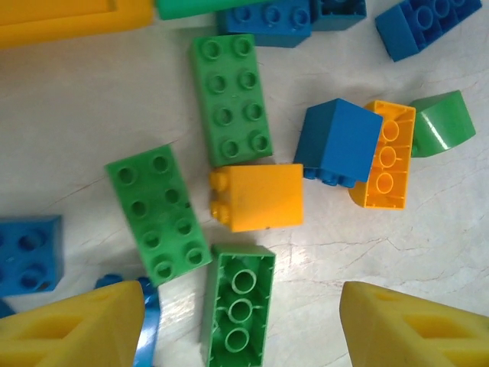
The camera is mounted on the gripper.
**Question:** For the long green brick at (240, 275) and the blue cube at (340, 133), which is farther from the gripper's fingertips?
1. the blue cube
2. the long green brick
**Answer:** 1

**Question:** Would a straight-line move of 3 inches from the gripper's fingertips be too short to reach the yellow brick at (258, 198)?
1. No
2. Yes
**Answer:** 1

